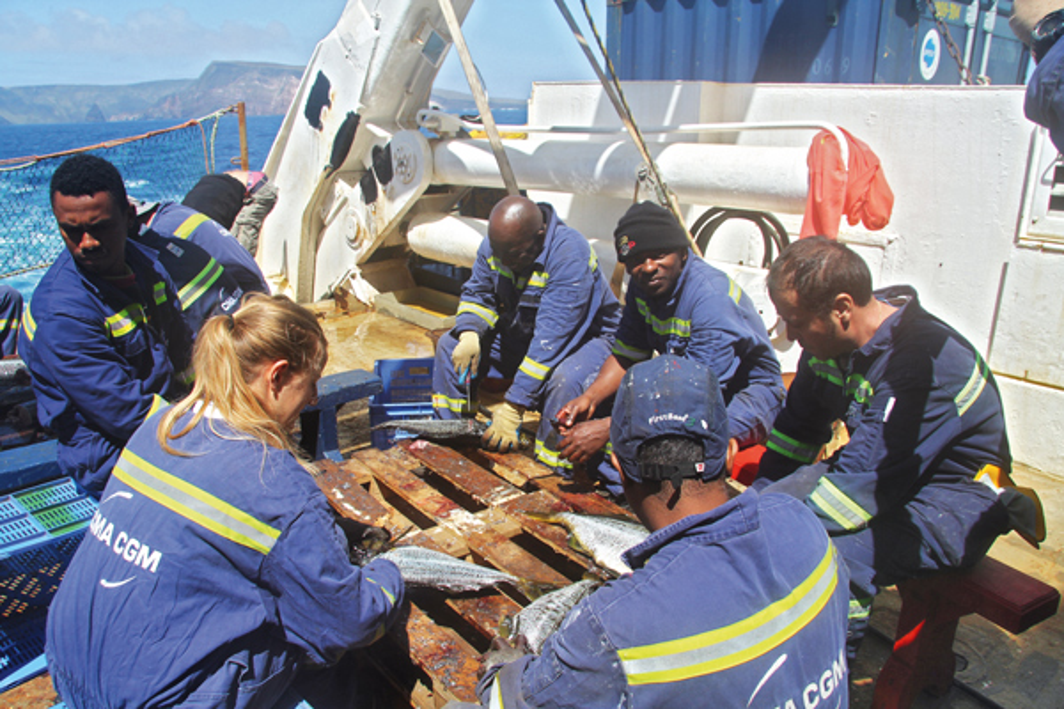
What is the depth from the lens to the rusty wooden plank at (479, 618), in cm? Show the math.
Edge pixels: (448, 598), (492, 637)
Real size parallel to the image plane ≈ 17.5 cm
Size in the image = √((492 - 448)² + (637 - 598)²) = 59 px
Focal length ≈ 700 px
Depth = focal length · real size / size in the image = 700 · 17.5 / 59 = 207.6 cm
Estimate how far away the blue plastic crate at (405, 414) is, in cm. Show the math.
Edge pixels: (369, 415), (434, 415)
Real size parallel to the image plane ≈ 37.5 cm
Size in the image = 434 - 369 = 65 px
Depth = focal length · real size / size in the image = 700 · 37.5 / 65 = 403.8 cm
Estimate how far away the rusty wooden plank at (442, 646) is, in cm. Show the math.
Edge pixels: (394, 628), (475, 699)
Real size parallel to the image plane ≈ 28.9 cm
Size in the image = √((475 - 394)² + (699 - 628)²) = 108 px
Depth = focal length · real size / size in the image = 700 · 28.9 / 108 = 187.3 cm
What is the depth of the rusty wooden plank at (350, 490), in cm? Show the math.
Edge pixels: (317, 461), (380, 527)
Real size parallel to the image plane ≈ 34.1 cm
Size in the image = √((380 - 317)² + (527 - 461)²) = 91 px
Depth = focal length · real size / size in the image = 700 · 34.1 / 91 = 262.3 cm
